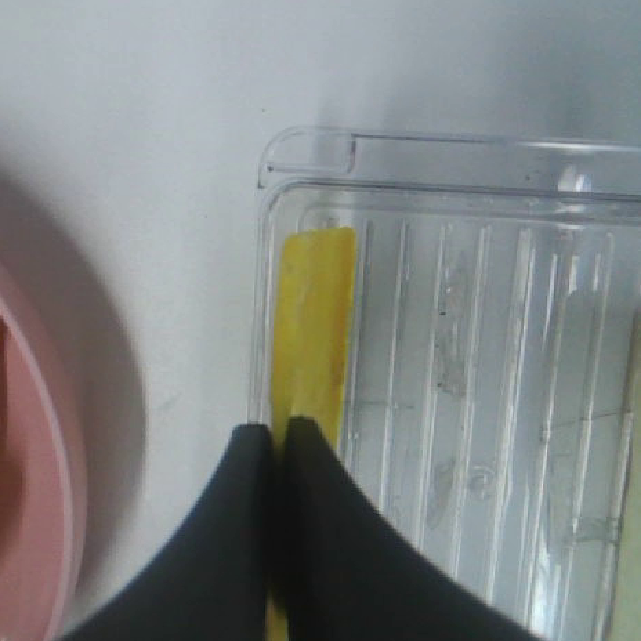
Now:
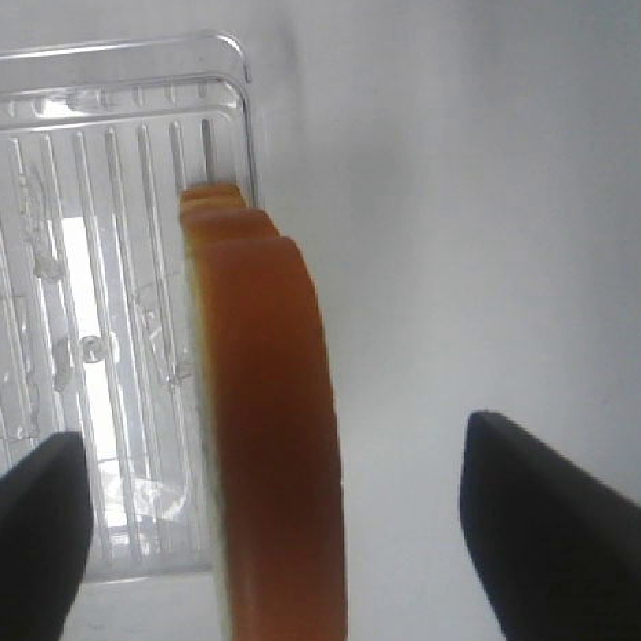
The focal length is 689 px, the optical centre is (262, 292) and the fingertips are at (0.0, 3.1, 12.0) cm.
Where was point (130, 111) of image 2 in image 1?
[598, 217]
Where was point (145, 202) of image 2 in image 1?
[590, 326]
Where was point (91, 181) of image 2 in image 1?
[528, 290]
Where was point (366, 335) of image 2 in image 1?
out of view
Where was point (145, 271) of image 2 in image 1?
[568, 406]
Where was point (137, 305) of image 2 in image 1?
[546, 445]
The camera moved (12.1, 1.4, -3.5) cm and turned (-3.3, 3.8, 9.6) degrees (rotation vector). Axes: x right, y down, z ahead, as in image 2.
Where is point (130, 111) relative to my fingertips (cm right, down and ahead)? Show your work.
In image 1: (598, 217)
Lens distortion: small
With the camera's turn undone = (598, 217) rotated by (3.3, -3.8, -9.6) degrees = (526, 129)
Shift in x = 526 - 130 = 396 px
Pixels from centre = 526 - 262 = 264 px
Depth = (focal length * move right - pixels from centre * move ahead) / shift = (689 * 12.1 - 264 * (-3.5)) / 396 = (8336.9 - (-924)) / 396 = 9260.9 / 396 = 23.4 cm
Right of the camera = (x - centre x) * depth / focal length = (130 - 262) * 23.4 / 689 = -4.5 cm
Down from the camera = (y - centre y) * depth / focal length = (111 - 292) * 23.4 / 689 = -6.1 cm
From the fingertips = (right, down, depth) - fingertips = (-4.5, -6.1, 23.4) - (0.0, 3.1, 12.0) = (-4.5, -9.2, 11.4) cm
Between the fingers? no
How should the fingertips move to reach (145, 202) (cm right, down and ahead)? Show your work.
In image 1: (590, 326)
Lens distortion: small
With the camera's turn undone = (590, 326) rotated by (3.3, -3.8, -9.6) degrees = (534, 236)
Shift in x = 534 - 145 = 389 px
Pixels from centre = 534 - 262 = 272 px
Depth = (focal length * move right - pixels from centre * move ahead) / shift = (689 * 12.1 - 272 * (-3.5)) / 389 = (8336.9 - (-952)) / 389 = 9288.9 / 389 = 23.9 cm
Right of the camera = (x - centre x) * depth / focal length = (145 - 262) * 23.9 / 689 = -4.1 cm
Down from the camera = (y - centre y) * depth / focal length = (202 - 292) * 23.9 / 689 = -3.1 cm
From the fingertips = (right, down, depth) - fingertips = (-4.1, -3.1, 23.9) - (0.0, 3.1, 12.0) = (-4.1, -6.2, 11.9) cm
Between the fingers? no
